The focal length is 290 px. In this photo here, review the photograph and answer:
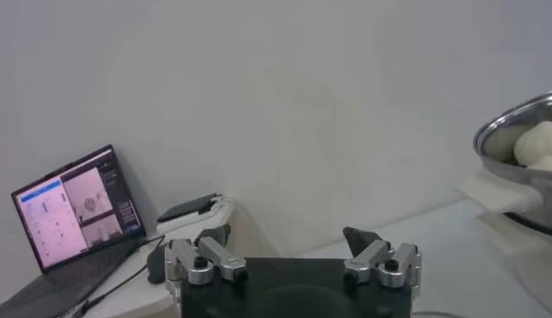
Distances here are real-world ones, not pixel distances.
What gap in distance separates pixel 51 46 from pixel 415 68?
0.860m

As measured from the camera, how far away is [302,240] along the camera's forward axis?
73.7cm

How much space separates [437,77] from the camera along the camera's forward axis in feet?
1.954

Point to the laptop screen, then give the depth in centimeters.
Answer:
(75, 208), 78.4 centimeters

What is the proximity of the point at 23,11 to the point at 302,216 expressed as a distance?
0.846 meters

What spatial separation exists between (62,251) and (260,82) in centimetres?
72.4

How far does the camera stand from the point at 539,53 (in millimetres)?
551

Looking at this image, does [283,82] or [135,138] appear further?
[135,138]

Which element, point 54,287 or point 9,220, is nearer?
point 54,287

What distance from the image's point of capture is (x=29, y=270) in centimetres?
89.1

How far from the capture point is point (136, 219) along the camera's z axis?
0.750 metres

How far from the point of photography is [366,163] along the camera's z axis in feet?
2.176

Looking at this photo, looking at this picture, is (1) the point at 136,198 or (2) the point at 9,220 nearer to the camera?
(1) the point at 136,198

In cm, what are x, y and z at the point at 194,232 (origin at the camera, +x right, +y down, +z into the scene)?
(-17.7, 16.0, 62.4)

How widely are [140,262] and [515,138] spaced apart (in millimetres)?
689

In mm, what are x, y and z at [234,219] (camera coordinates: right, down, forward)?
(-107, 157, 750)

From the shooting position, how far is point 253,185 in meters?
0.720

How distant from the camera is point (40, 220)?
2.672 ft
